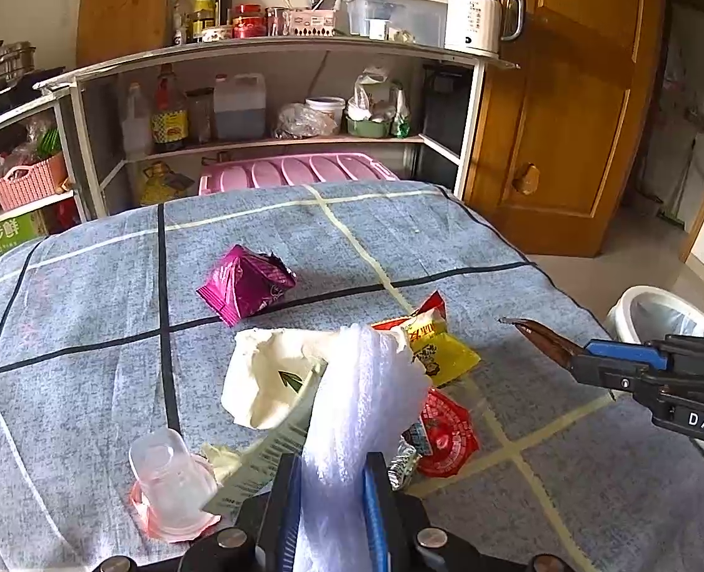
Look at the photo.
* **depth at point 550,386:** 0.22 metres
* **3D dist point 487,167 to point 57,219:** 1.39 metres
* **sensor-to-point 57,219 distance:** 0.91 metres
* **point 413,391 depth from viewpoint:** 0.13 metres
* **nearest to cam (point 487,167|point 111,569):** point 111,569
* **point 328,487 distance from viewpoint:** 0.10 metres
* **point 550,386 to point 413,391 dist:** 0.14 metres
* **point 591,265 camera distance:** 1.52 metres
